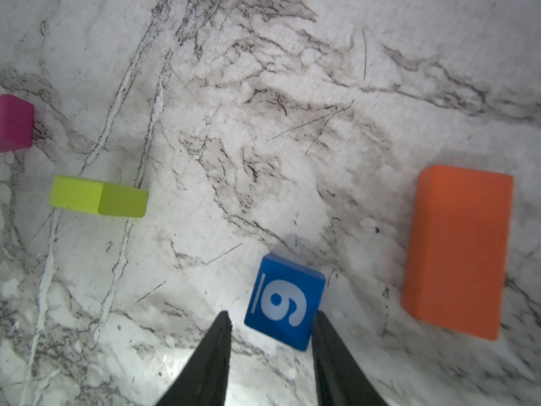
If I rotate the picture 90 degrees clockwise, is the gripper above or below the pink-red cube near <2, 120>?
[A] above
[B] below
[B]
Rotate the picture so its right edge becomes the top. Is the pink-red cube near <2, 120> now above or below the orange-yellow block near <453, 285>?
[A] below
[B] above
[A]
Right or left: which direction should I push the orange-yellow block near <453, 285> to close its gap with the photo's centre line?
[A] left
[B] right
[A]
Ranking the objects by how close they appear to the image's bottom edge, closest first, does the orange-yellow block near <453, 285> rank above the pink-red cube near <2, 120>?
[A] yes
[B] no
[A]
